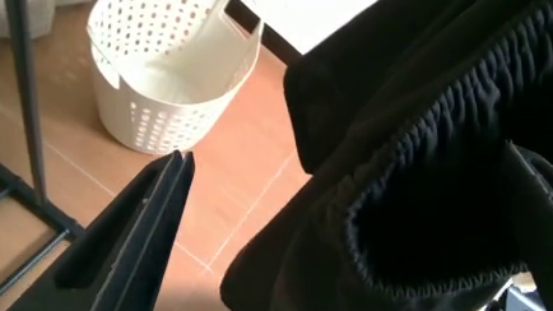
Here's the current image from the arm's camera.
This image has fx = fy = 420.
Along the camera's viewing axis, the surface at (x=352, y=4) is 53.9 in out.
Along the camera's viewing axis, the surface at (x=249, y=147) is 54.0 in out.
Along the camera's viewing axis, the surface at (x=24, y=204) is 40.5 in out.
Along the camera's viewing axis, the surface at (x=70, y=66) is 50.1 in out.
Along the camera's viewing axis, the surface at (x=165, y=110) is 37.7 in out.
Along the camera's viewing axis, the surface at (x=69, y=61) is 50.5 in out.
